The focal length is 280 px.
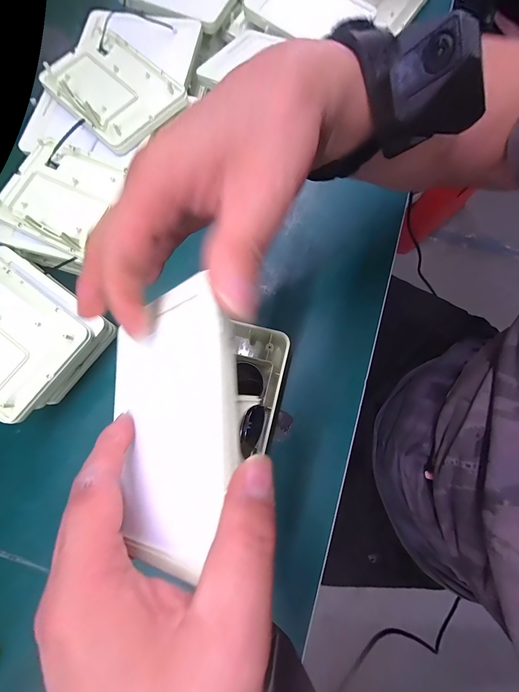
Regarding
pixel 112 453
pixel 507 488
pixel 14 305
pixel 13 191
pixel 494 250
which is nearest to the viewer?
pixel 112 453

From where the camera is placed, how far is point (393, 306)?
1.522ft

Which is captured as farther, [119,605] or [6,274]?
[6,274]

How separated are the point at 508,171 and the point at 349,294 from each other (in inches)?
6.12

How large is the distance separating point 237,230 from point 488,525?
0.936 ft

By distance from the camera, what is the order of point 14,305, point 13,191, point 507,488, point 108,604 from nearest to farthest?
point 108,604, point 507,488, point 14,305, point 13,191

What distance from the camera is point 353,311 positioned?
309 millimetres

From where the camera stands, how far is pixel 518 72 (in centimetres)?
18.1

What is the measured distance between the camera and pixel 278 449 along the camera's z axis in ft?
0.907

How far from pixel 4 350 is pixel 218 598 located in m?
0.258

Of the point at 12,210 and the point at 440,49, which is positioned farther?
the point at 12,210

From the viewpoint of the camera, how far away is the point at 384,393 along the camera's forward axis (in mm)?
428

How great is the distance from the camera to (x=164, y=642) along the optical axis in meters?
0.090

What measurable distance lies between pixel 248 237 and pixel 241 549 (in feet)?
0.375

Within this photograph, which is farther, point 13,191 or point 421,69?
point 13,191

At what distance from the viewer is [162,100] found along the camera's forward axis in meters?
0.290

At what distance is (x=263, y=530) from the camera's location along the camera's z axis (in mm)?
101

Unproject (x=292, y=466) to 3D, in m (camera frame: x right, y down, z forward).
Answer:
(0.032, 0.119, 0.279)

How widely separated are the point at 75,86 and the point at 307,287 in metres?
0.316

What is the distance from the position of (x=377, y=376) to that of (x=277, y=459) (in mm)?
242

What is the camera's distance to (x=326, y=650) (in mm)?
827

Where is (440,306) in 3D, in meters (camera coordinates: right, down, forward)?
(0.291, -0.063, 0.454)

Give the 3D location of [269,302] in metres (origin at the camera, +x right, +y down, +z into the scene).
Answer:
(0.011, -0.048, 0.310)
